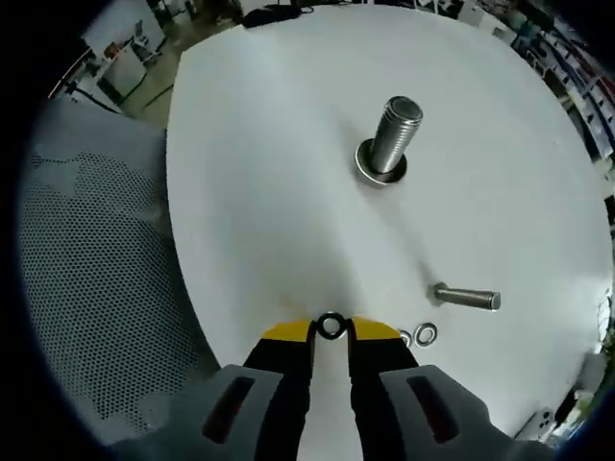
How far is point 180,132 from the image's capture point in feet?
0.516

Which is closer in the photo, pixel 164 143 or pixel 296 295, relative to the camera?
pixel 296 295

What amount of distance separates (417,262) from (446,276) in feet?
0.089

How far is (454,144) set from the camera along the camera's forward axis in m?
0.149

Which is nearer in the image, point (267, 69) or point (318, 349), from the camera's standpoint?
point (318, 349)

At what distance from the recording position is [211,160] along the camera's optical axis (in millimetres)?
147

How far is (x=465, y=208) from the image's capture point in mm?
137

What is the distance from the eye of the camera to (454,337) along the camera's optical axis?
11.8cm

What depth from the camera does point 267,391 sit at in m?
0.049

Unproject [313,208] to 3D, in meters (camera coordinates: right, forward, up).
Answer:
(-0.007, 0.137, 0.015)

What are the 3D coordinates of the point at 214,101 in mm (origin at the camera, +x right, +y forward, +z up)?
(-117, 164, 139)

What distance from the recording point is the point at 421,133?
15.1cm

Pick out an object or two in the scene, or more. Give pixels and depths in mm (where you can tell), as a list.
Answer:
- white table (269,144): 149 mm
- loose bolt (466,297): 86 mm
- mesh chair (86,288)
- threaded stud (394,130): 86 mm
- small dark washer (331,325): 123 mm

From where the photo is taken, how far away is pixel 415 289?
12.6cm

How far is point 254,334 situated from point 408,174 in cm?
16.2

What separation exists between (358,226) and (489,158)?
0.534 ft

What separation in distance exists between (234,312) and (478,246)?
0.193 m

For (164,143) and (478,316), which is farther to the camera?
(164,143)
